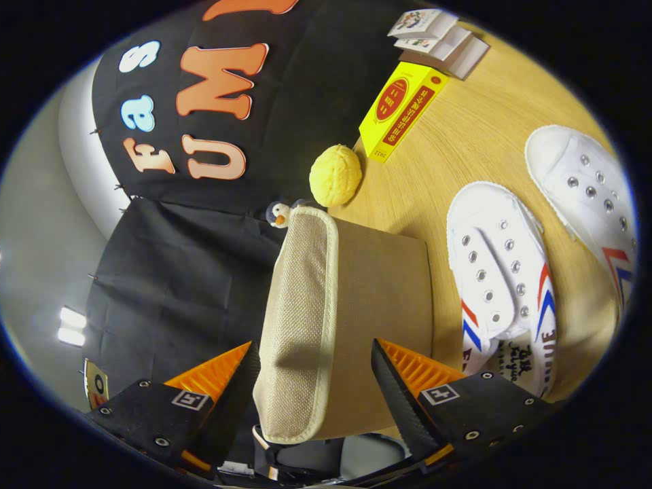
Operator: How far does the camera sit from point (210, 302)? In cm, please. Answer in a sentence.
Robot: Looking through the camera, point (210, 302) is about 97.6 cm away.
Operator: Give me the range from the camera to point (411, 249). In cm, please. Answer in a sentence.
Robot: Along the camera's viewing axis, point (411, 249) is 25.9 cm out.
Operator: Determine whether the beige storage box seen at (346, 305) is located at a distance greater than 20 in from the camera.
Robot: No.
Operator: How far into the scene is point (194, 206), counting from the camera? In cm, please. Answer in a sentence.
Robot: The camera sees point (194, 206) at a depth of 116.6 cm.
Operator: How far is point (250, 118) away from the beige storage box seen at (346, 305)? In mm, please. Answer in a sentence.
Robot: The straight-line distance between point (250, 118) and the beige storage box seen at (346, 305) is 784 mm.
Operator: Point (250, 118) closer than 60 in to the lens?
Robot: Yes.
